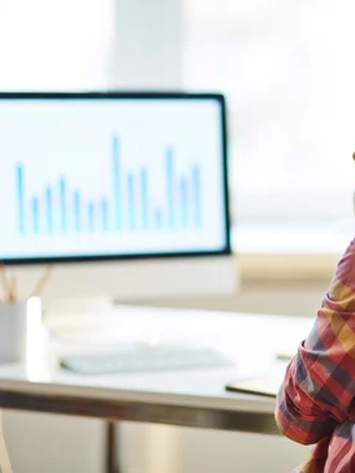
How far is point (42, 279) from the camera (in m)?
3.486
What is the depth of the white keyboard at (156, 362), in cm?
327.5
